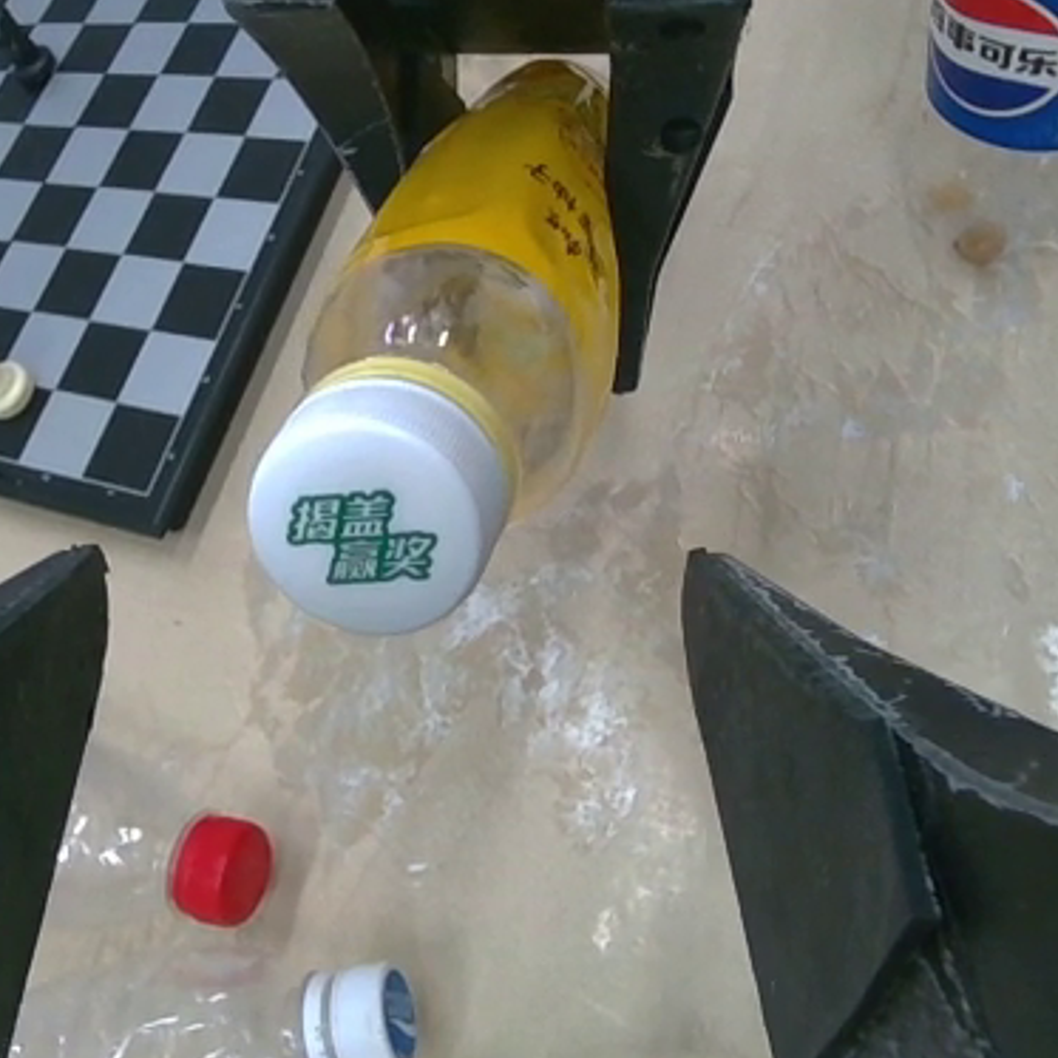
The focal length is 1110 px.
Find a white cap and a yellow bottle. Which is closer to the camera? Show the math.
White cap: pixel (381, 489), depth ≈ 13.0 cm
Yellow bottle: pixel (463, 347), depth ≈ 15.4 cm
Comparison: 13.0 < 15.4
Answer: white cap
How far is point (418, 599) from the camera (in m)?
0.135
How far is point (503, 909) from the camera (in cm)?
34.5
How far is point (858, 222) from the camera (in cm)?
41.8
